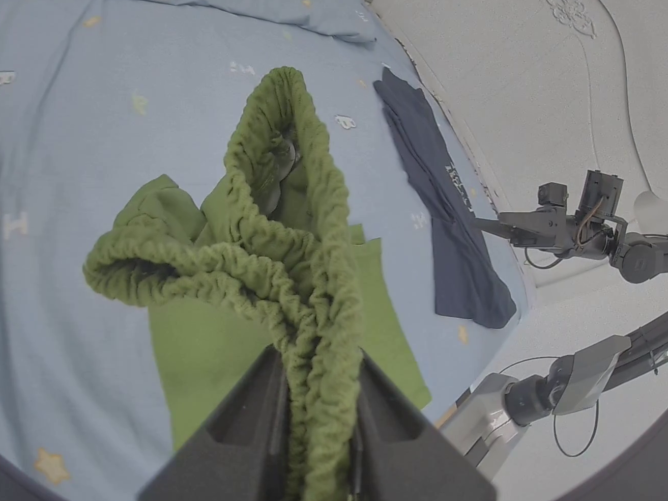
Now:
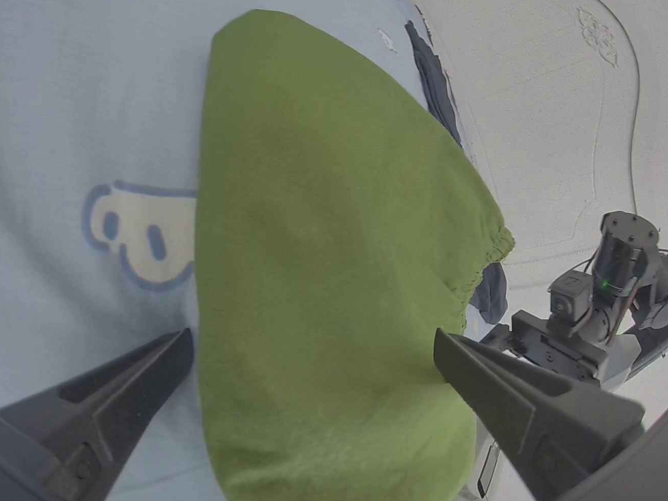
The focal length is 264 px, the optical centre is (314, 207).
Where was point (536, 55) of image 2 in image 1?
[514, 53]
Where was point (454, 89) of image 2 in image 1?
[447, 109]
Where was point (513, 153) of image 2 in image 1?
[514, 156]
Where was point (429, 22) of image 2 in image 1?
[412, 50]
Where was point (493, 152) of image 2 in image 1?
[496, 160]
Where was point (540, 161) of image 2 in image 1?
[541, 157]
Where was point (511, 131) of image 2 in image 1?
[508, 135]
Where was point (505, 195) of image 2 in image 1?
[516, 198]
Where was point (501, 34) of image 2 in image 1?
[478, 42]
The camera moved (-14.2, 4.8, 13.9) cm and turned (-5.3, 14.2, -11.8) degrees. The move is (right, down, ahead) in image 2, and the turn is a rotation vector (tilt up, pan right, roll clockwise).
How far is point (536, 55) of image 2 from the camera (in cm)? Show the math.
Match in image 1: (514, 53)
Lens distortion: too large to triangulate
Estimated depth ≈ 60.4 cm
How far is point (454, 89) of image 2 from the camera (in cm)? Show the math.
Match in image 1: (447, 109)
Lens distortion: too large to triangulate
Estimated depth ≈ 81.1 cm
